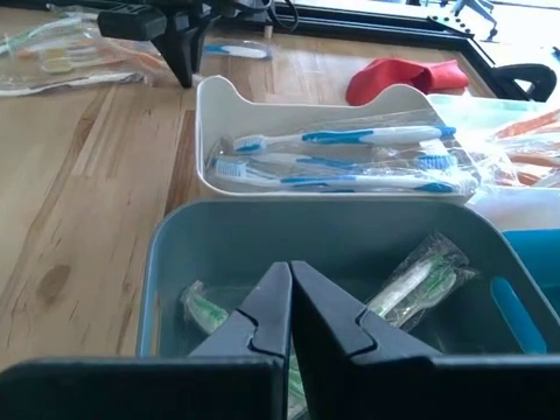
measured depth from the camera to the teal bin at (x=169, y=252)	21.3cm
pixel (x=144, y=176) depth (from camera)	33.0cm
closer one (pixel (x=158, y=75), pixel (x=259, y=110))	pixel (x=259, y=110)
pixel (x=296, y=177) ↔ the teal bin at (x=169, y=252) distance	12.1cm
